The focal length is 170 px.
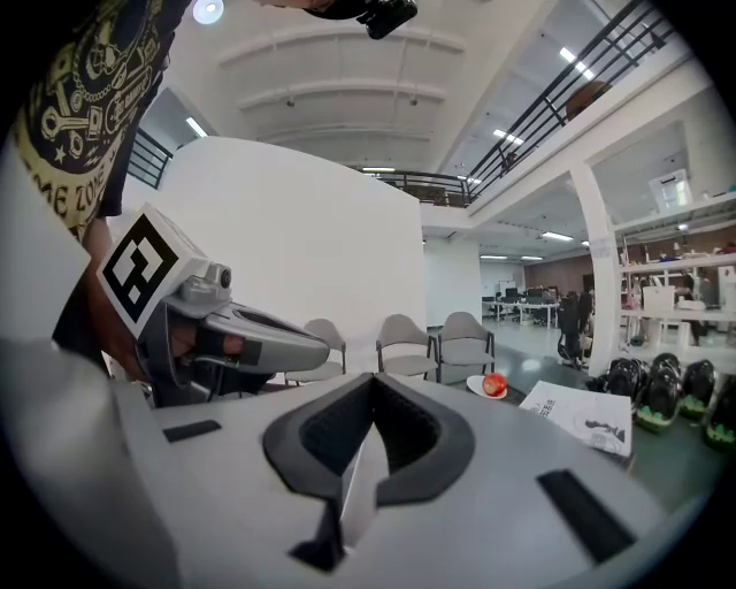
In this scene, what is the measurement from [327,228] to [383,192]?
2.320 feet

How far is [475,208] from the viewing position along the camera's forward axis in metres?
3.015

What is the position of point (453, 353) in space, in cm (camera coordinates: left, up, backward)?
(-74.9, -56.4, -143.7)

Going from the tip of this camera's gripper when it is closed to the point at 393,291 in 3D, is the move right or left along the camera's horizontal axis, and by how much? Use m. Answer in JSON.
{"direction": "right", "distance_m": 0.231}

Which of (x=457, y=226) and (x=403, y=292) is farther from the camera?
(x=457, y=226)

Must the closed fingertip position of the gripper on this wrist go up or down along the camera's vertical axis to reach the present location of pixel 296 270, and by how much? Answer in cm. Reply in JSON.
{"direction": "up", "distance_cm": 25.1}

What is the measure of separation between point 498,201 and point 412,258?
2.291 meters

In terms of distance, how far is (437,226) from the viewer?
3.317 m

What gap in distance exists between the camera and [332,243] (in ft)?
5.311

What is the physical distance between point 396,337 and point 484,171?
13.228 feet

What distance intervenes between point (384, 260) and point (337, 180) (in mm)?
1004

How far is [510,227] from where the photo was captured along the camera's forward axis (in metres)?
3.360

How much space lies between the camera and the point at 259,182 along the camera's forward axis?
153.2cm

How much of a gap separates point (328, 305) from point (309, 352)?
4.982ft

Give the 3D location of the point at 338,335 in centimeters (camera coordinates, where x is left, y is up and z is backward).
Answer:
(29.6, -40.2, -154.9)

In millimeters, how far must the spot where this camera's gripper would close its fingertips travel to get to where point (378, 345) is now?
1313

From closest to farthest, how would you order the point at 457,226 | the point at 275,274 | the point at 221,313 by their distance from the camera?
the point at 221,313 < the point at 275,274 < the point at 457,226

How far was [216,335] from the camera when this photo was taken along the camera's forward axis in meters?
0.096

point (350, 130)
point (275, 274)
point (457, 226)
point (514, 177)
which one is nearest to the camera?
point (275, 274)

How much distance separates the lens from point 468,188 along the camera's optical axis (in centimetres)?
341.6

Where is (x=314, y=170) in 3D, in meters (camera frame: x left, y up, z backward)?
(0.610, 1.307, -1.609)

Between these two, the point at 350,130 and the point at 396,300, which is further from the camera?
the point at 350,130

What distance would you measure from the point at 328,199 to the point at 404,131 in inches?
203.92

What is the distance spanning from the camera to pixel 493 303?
5.258 meters

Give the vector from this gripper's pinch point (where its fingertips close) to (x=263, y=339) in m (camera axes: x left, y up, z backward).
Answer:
(0.068, 0.019, -0.002)

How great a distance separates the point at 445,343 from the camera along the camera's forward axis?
159.8cm

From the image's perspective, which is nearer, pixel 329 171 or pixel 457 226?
pixel 329 171
